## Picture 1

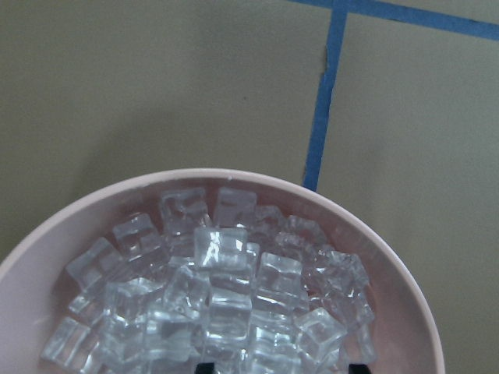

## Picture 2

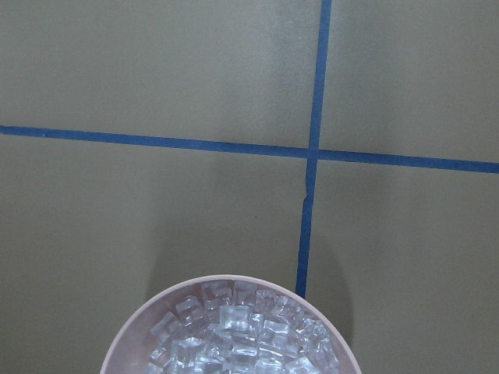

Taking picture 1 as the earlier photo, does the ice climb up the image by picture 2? no
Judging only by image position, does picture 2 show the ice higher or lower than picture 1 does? lower
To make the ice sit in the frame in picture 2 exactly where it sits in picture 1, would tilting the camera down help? yes
